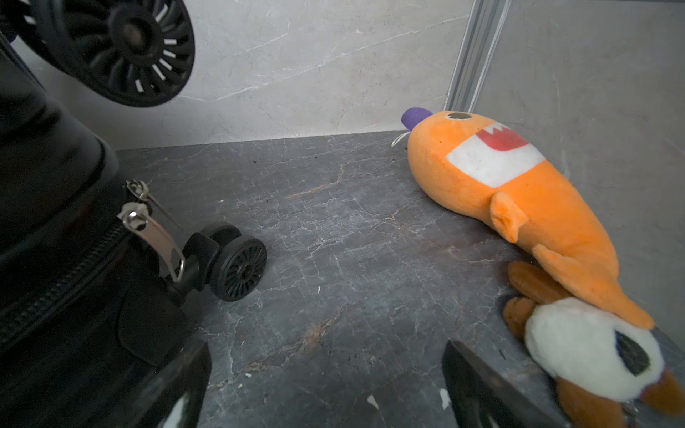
fingertip-to-small brown-and-white plush seen at (593, 352) lateral offset (m; use signs: + is right) ... 0.16
L/R of the caster wheel seen at (239, 272) w.r.t. gripper ... left
lateral correction for the orange plush toy seen at (519, 193) ... right
planar end effector move to the seam track seen at (66, 287) (m; count right and up as positive) ... -0.11, 0.02
fingers to the caster wheel seen at (239, 272) forward along the tool axis (m) ... 0.09
